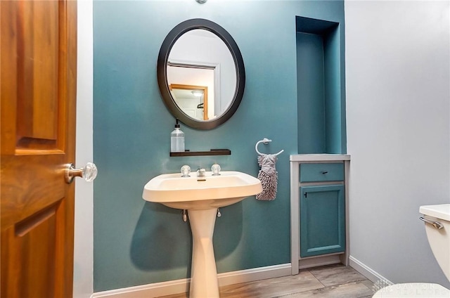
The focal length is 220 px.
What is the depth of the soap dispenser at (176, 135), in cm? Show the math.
Opposite edges: (177, 119), (177, 152)
True size ≈ 22.5 cm
Apparent size = 152 - 119 = 33 px
Distance from the camera = focal length · true size / apparent size = 220 · 22.5 / 33 = 150.0 cm
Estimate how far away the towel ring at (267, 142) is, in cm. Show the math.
Opposite edges: (255, 148), (283, 149)
True size ≈ 21.9 cm
Apparent size = √((283 - 255)² + (149 - 148)²) = 28 px
Distance from the camera = focal length · true size / apparent size = 220 · 21.9 / 28 = 172.1 cm
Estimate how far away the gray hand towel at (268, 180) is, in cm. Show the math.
Opposite edges: (268, 154), (266, 200)
True size ≈ 33.6 cm
Apparent size = √((268 - 266)² + (200 - 154)²) = 46 px
Distance from the camera = focal length · true size / apparent size = 220 · 33.6 / 46 = 160.7 cm
